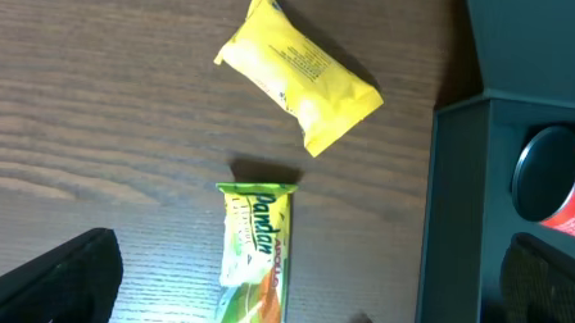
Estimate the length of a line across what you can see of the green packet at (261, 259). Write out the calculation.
Real span ≈ 4.6 cm
Edges: (223, 258), (288, 261)
Span in pixels = √((288 - 223)² + (261 - 258)²) = 65 px
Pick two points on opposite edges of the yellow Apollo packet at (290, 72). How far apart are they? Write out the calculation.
Real span ≈ 10.2 cm
Edges: (243, 26), (349, 128)
Span in pixels = √((349 - 243)² + (128 - 26)²) = 147 px
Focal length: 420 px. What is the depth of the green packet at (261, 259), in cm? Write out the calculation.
Depth = focal length · real span / span in pixels = 420 · 4.6 / 65 = 29.7 cm
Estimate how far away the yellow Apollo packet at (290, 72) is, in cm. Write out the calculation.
Depth = focal length · real span / span in pixels = 420 · 10.2 / 147 = 29.1 cm
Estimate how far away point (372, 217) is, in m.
0.307
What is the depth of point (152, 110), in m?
0.305
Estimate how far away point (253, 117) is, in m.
0.310
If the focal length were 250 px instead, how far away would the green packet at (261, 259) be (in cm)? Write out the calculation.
Depth = focal length · real span / span in pixels = 250 · 4.6 / 65 = 17.7 cm
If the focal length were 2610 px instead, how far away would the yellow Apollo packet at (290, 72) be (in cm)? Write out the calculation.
Depth = focal length · real span / span in pixels = 2610 · 10.2 / 147 = 181.1 cm
